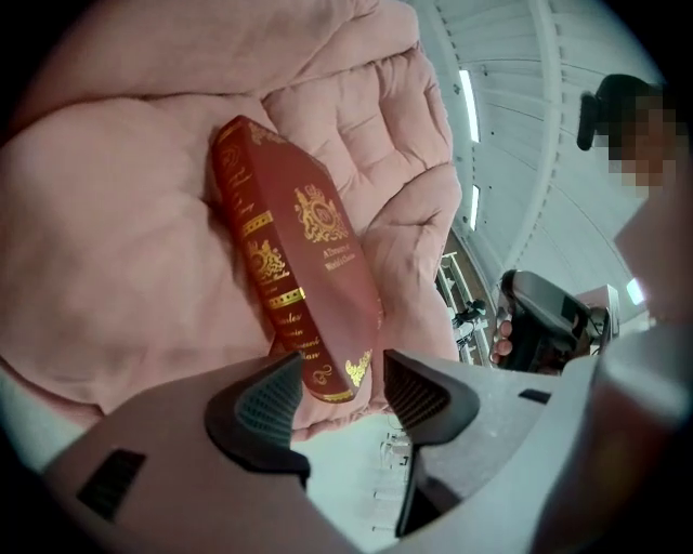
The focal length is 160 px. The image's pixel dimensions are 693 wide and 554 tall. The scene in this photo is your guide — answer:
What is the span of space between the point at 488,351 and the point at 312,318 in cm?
430.6

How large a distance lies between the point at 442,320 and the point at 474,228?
14.752 feet

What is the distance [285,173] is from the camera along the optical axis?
0.133 meters

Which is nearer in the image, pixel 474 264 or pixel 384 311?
pixel 384 311

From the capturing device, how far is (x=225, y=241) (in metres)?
0.119

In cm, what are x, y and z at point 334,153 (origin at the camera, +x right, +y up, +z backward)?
(-2.4, 25.8, -29.7)

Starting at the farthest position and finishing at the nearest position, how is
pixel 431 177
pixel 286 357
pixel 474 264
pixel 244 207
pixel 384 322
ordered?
pixel 474 264 → pixel 431 177 → pixel 384 322 → pixel 244 207 → pixel 286 357

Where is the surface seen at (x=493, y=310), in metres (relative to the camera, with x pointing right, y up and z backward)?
(3.827, -0.894, -3.353)

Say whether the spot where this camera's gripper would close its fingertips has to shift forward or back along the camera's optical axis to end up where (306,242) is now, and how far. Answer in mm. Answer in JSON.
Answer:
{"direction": "forward", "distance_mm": 24}

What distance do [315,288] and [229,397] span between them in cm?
9.2

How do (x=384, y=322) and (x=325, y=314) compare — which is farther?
(x=384, y=322)

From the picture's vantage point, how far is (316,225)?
0.159m

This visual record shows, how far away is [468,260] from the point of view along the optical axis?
411.3cm

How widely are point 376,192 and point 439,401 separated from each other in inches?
16.99

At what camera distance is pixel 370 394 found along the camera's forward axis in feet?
0.727

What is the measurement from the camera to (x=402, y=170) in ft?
1.313

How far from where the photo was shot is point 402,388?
7.1 centimetres

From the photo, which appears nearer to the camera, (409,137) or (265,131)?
(265,131)

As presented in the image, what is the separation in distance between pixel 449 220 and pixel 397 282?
323 mm

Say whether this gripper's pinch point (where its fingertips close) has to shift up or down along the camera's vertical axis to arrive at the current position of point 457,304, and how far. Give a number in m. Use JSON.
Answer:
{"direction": "down", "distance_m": 0.678}

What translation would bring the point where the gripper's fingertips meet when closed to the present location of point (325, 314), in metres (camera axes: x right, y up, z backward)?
(-0.024, 0.023, -0.016)

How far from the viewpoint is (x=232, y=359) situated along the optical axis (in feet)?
0.328

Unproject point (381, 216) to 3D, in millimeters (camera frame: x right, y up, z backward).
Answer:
(98, 160, -425)

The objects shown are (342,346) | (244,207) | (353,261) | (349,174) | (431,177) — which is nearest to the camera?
(244,207)

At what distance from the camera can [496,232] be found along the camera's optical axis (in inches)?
113.43

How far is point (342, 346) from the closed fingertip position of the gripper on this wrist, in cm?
2.4

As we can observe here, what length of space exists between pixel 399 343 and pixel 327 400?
0.487ft
